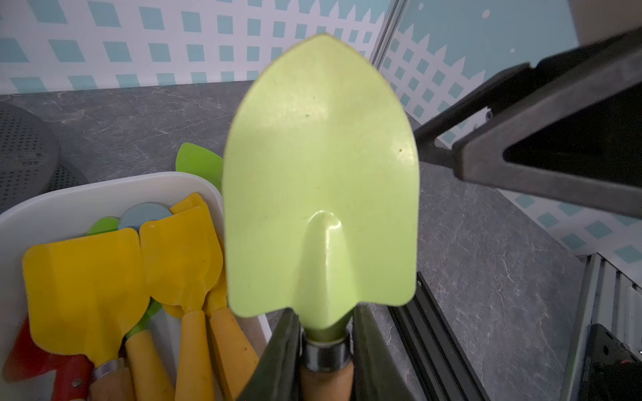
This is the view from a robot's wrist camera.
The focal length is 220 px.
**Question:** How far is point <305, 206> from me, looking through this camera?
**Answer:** 8 centimetres

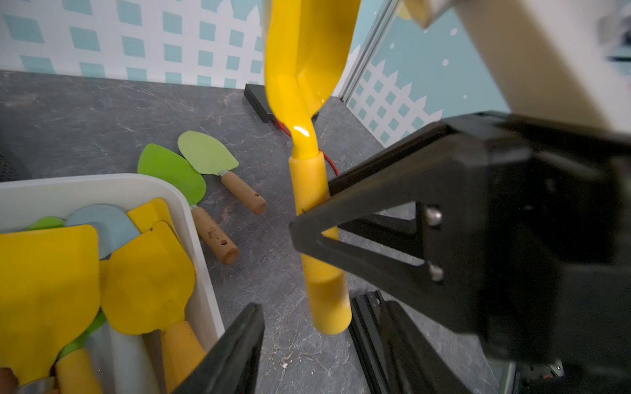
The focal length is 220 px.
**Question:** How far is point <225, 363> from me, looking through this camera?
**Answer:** 6 centimetres

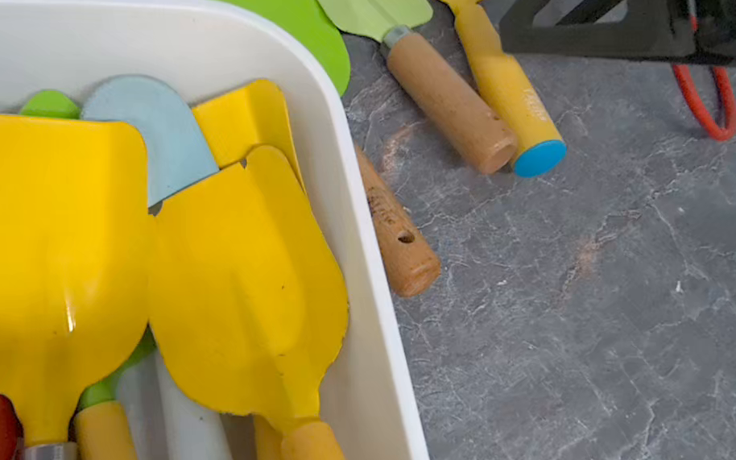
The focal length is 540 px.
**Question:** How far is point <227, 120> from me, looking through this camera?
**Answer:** 21 centimetres

